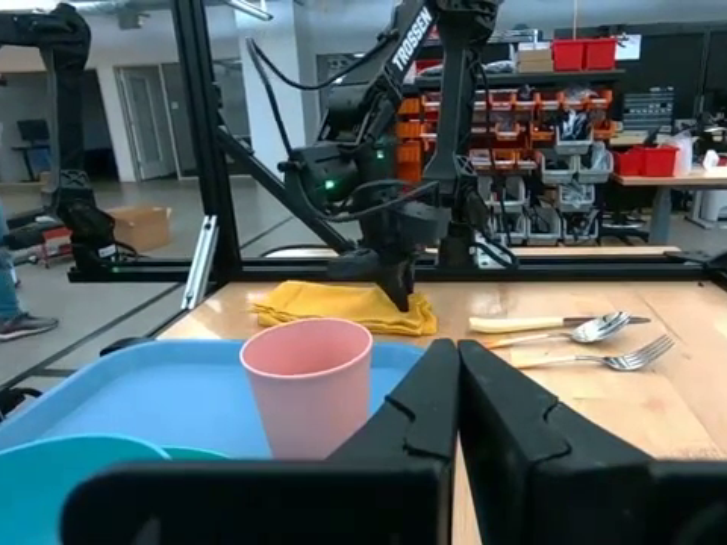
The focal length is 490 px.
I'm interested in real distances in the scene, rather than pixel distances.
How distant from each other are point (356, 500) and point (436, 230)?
52.9cm

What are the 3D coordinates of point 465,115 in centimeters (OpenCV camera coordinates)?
(14.1, -21.4, 66.5)

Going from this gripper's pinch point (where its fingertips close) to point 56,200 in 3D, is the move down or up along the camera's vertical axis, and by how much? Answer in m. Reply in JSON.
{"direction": "up", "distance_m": 0.127}

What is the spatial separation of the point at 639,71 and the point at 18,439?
4085 millimetres

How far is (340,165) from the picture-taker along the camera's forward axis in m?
0.530

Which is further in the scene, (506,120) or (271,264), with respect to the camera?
(506,120)

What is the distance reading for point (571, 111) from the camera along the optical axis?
2011mm

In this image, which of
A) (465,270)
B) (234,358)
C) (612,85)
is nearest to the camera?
(234,358)

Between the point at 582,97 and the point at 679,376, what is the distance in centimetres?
186.6

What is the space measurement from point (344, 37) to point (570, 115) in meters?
3.422

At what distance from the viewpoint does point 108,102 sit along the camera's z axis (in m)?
5.146

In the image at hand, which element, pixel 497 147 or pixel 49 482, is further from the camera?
pixel 497 147

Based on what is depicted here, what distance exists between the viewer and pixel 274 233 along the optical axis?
3633mm

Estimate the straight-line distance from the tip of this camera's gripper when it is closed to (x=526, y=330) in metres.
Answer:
0.482

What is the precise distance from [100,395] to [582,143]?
2.051m

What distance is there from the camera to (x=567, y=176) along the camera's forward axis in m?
2.036

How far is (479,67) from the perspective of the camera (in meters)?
0.672

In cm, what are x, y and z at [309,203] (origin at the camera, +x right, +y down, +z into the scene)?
(-5.6, -7.3, 53.4)

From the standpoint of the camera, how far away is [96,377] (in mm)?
493

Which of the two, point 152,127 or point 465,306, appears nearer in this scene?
point 465,306

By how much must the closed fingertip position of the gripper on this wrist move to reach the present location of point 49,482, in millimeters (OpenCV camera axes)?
(-190, 95, 173)

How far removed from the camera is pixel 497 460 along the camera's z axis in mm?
69

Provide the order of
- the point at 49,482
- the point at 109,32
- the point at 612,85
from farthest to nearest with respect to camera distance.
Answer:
the point at 109,32, the point at 612,85, the point at 49,482

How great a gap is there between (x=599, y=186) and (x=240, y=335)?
197.3cm

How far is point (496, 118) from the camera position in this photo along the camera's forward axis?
2140mm

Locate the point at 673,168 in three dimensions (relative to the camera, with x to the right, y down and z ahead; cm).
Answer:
(134.4, -45.1, 202.4)

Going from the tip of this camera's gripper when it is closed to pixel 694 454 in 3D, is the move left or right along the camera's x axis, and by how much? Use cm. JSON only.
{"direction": "right", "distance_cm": 22.3}
